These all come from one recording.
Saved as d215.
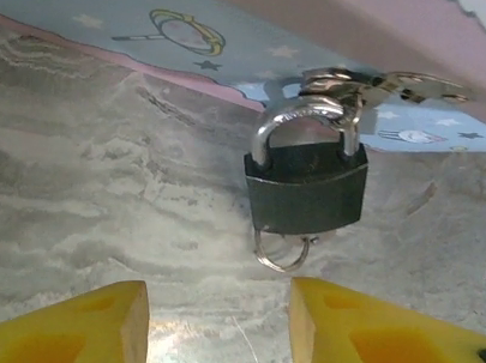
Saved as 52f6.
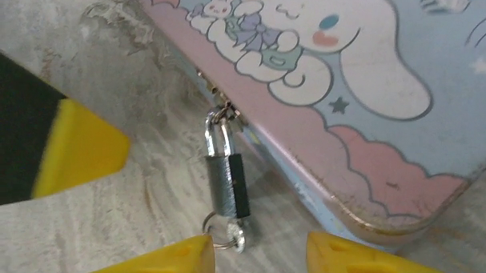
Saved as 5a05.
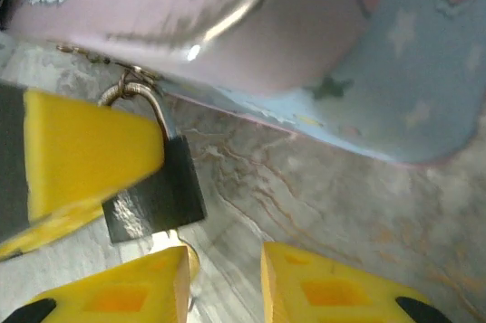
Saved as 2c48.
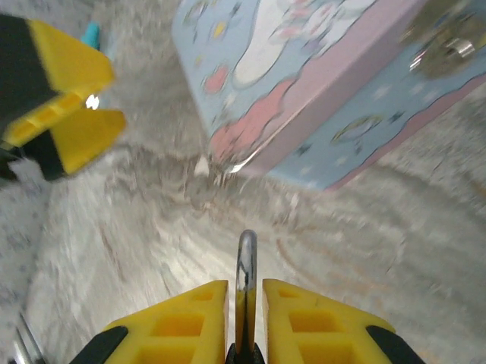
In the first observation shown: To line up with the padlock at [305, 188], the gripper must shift right.
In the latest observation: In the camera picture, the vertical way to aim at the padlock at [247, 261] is up.
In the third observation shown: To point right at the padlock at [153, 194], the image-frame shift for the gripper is up.
